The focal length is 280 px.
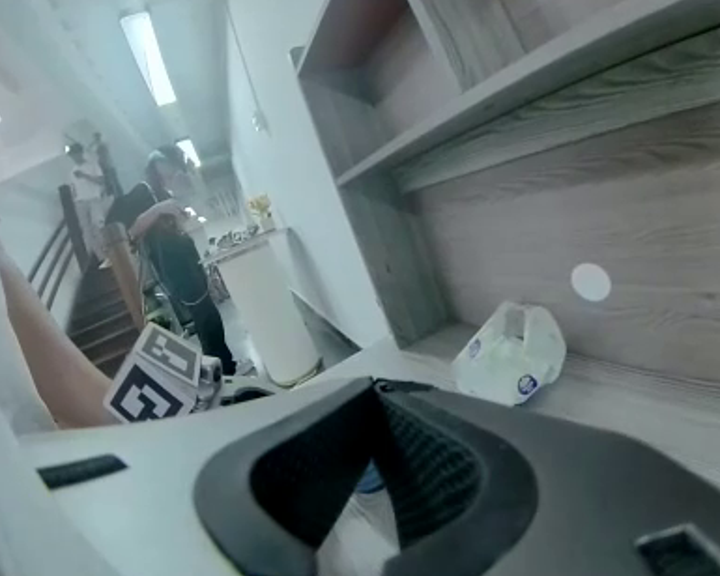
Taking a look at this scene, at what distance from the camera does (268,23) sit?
29.69 inches

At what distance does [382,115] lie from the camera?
1.519ft

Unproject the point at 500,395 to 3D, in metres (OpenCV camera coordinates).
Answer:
(0.170, 0.137, 0.322)

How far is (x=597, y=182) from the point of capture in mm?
220

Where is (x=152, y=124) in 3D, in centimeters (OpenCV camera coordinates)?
(-251.7, -183.6, 255.8)

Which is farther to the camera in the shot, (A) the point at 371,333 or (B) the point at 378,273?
(A) the point at 371,333

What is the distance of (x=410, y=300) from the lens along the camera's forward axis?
54.9cm

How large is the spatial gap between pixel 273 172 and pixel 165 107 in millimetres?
1713

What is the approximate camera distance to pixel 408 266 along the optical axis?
21.18 inches

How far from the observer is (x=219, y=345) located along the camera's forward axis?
1.549 m

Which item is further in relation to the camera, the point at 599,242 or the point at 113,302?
the point at 113,302

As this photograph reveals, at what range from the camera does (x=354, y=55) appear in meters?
0.389

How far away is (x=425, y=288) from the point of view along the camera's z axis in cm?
55.8

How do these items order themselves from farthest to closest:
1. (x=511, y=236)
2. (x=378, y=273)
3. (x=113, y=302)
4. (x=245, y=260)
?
(x=113, y=302) → (x=245, y=260) → (x=378, y=273) → (x=511, y=236)

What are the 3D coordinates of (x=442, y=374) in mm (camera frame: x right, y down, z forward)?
(129, 141, 437)

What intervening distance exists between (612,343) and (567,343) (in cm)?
6.8

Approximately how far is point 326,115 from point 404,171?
176 mm

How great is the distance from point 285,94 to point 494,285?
1018mm

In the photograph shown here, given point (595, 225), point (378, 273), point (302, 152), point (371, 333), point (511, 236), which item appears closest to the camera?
point (595, 225)

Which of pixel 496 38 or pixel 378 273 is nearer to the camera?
pixel 496 38

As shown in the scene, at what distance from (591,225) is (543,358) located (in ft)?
0.543

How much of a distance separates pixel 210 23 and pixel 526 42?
8.615ft

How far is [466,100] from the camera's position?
176 mm
